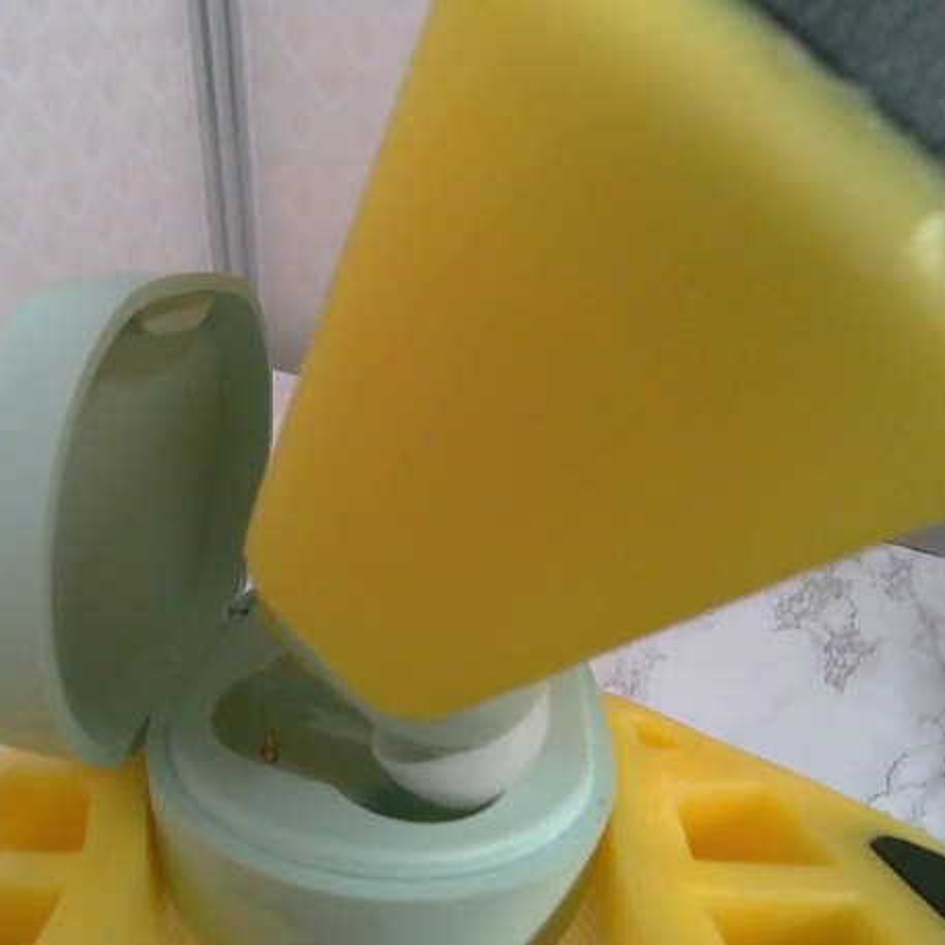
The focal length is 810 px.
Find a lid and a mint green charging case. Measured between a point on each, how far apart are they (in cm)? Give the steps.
Lid: at (112, 439), depth: about 7.8 cm
Mint green charging case: at (125, 377), depth: about 7.7 cm
Offset in the image plane: about 0.6 cm
Depth offset = 7.8 - 7.7 = 0.1 cm
Total distance = sqrt(offset in the image plane^2 + depth offset^2) = sqrt(0.6^2 + 0.1^2) = 0.6 cm
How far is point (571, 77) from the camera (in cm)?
3.0
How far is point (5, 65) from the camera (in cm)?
56.8
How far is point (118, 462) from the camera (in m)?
0.079
